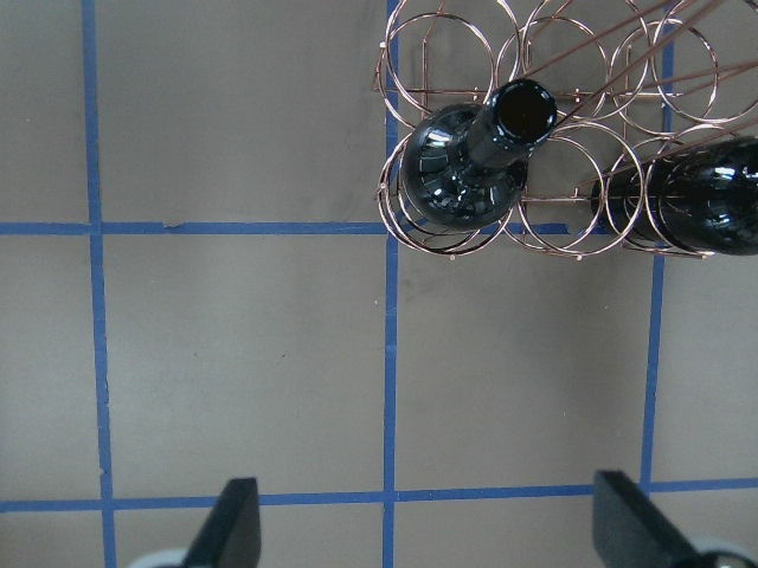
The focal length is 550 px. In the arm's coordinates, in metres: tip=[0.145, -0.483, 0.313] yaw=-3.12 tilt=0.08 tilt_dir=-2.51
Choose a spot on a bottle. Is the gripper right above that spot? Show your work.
Bottle: pixel (464, 156)
Going straight down, the gripper lands at: (374, 334)
Gap right in the picture ≈ 0.037 m
Gap up in the picture ≈ 0.115 m
Picture right, in the arm's axes = (cos(yaw), sin(yaw)) = (cos(-3.12), sin(-3.12)) = (-1.000, -0.022)
Picture up, in the arm's axes = (-sin(yaw), cos(yaw)) = (0.022, -1.000)
Move = gap right × picture right + gap up × picture up = 0.037 × (-1.000, -0.022) + 0.115 × (0.022, -1.000) = (-0.034, -0.116) m
Target = tip + move = (0.145, -0.483) + (-0.034, -0.116) = (0.111, -0.599) m
Distance to move = √((-0.034)² + (-0.116)²) = 0.121 m
Lined up (within 0.02 m)? 0.121 ≥ 0.02, so no
